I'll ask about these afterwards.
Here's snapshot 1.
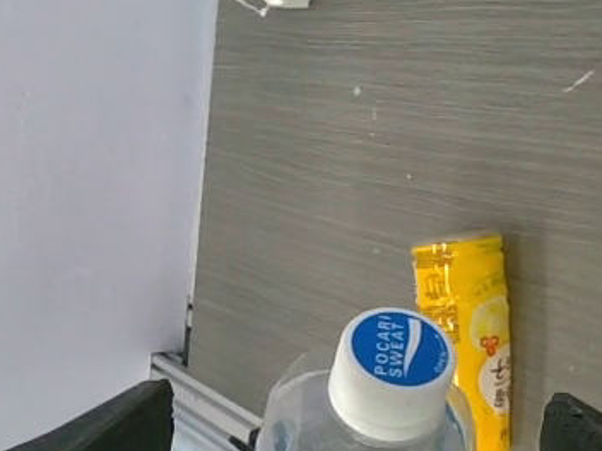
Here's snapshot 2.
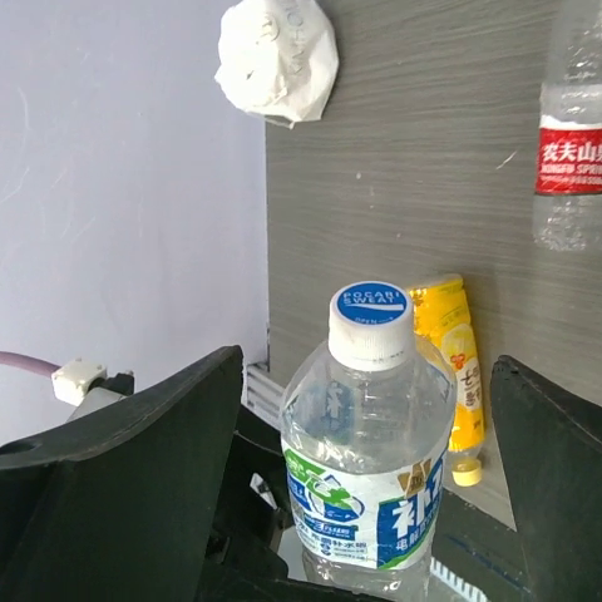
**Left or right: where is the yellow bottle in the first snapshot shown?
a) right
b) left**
a

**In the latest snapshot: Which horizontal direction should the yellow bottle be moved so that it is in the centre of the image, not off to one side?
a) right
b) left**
b

